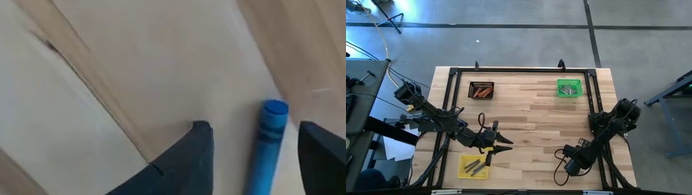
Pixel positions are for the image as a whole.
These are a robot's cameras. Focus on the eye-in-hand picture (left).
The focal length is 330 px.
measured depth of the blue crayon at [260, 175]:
0.116 m
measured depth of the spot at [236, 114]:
0.110 m
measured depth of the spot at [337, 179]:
0.072 m
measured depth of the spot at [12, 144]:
0.116 m
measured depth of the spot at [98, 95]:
0.107 m
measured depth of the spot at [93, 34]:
0.098 m
